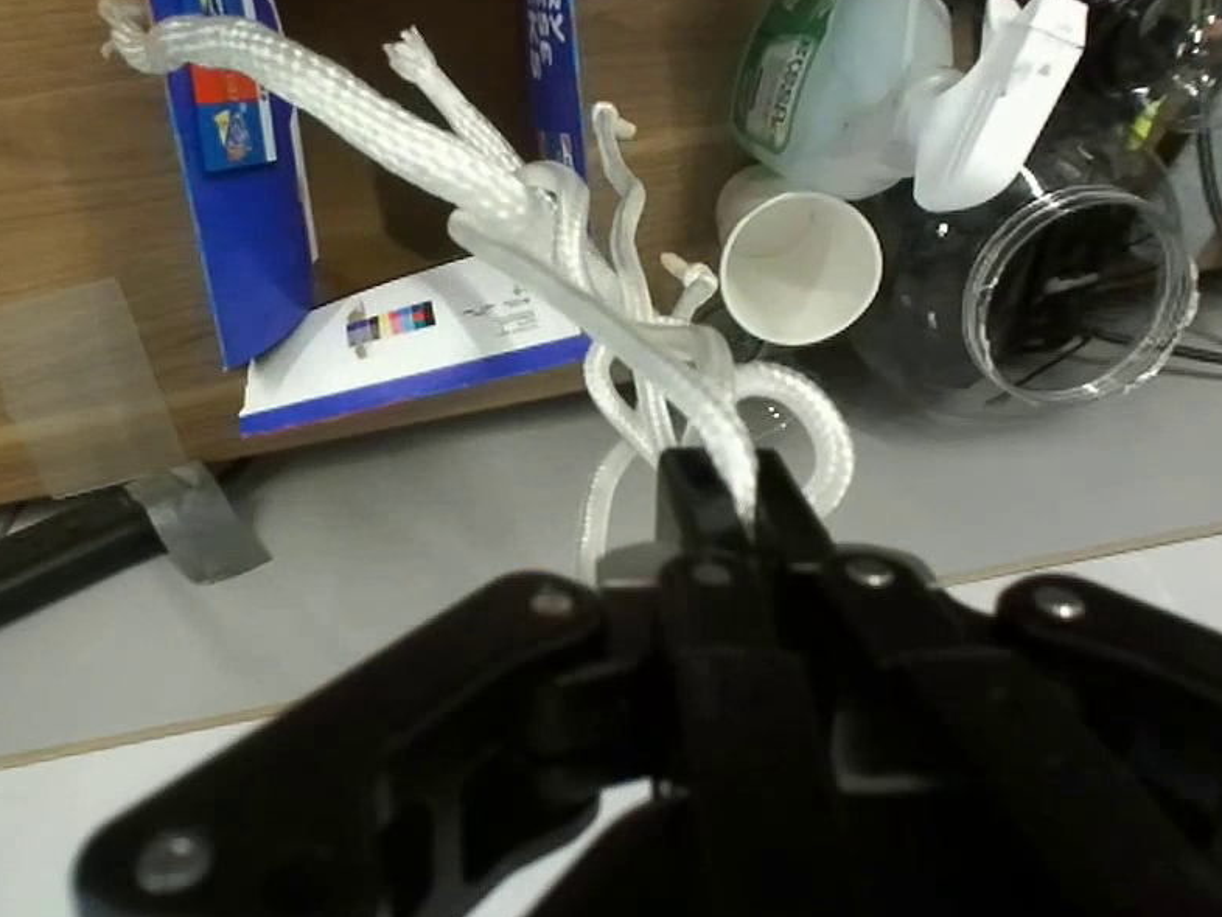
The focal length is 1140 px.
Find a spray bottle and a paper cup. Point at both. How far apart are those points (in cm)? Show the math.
Spray bottle: at (840, 84), depth ≈ 56.4 cm
Paper cup: at (799, 271), depth ≈ 64.8 cm
Difference in the image plane ≈ 8.5 cm
Depth difference = 64.8 - 56.4 = 8.4 cm
Straight-line distance = sqrt(difference in the image plane^2 + depth difference^2) = sqrt(8.5^2 + 8.4^2) = 12.0 cm
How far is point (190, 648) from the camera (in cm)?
62.0
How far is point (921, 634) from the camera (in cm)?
11.5
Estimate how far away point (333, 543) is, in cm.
69.7
